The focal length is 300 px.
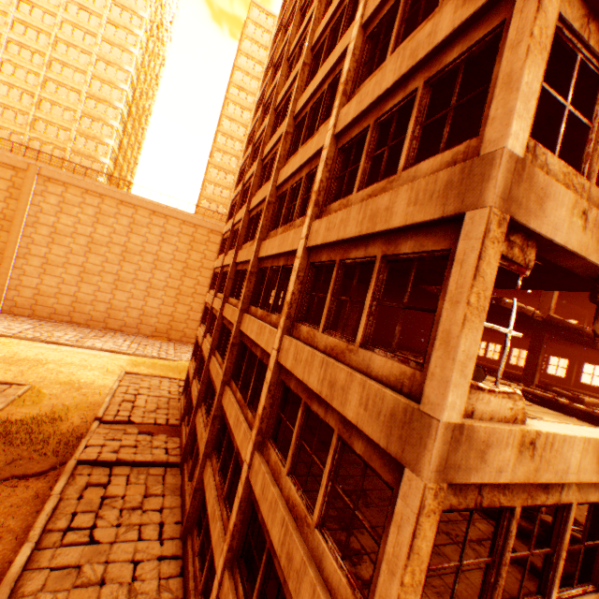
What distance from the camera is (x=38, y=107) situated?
43.5 meters

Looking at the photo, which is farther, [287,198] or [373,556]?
[287,198]

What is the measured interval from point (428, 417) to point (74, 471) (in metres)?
17.8

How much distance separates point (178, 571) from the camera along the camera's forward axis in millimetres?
10758

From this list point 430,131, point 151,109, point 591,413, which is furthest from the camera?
point 151,109

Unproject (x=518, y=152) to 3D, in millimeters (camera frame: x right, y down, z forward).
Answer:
(2425, -1628, 3309)

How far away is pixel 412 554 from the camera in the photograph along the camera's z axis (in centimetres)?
313

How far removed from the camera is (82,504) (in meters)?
12.5

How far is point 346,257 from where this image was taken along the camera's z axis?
19.6ft

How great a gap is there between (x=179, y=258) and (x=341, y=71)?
39.3m

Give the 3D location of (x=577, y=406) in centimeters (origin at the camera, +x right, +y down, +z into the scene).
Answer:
(933, 359, 1004)

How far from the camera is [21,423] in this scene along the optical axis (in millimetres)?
17484

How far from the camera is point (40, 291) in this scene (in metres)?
37.7

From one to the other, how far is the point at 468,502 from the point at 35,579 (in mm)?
13301

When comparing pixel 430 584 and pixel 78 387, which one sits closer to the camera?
pixel 430 584

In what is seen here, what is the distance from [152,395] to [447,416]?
26.9 m

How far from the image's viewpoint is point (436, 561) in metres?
5.41

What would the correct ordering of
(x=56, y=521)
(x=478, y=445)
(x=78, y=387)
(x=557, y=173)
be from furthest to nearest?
(x=78, y=387)
(x=56, y=521)
(x=557, y=173)
(x=478, y=445)

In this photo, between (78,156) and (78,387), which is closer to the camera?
(78,387)

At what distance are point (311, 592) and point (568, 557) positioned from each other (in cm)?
621

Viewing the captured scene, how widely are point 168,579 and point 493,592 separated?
36.7 ft

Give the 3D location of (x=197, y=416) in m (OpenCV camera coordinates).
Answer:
(-5.47, 6.33, 16.14)

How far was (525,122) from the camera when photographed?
3.31 m
